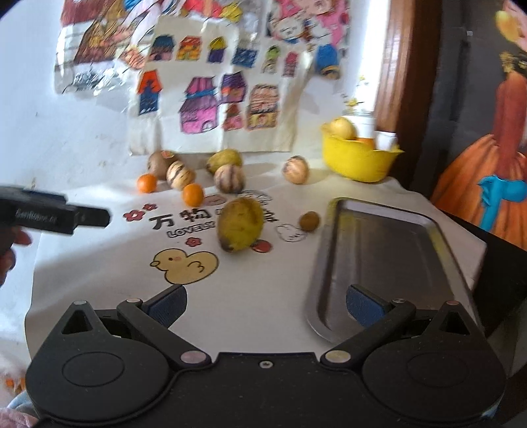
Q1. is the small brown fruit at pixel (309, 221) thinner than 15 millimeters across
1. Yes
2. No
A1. 2. No

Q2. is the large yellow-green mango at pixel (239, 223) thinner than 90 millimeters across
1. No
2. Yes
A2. 2. Yes

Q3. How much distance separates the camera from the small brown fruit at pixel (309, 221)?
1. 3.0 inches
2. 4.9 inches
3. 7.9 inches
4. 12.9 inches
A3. 4. 12.9 inches

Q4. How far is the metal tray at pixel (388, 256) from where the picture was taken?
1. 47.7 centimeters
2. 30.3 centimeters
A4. 2. 30.3 centimeters

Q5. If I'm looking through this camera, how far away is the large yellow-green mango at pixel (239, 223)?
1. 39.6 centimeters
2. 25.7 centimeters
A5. 2. 25.7 centimeters

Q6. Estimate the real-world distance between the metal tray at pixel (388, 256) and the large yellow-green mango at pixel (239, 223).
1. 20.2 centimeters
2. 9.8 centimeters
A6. 1. 20.2 centimeters

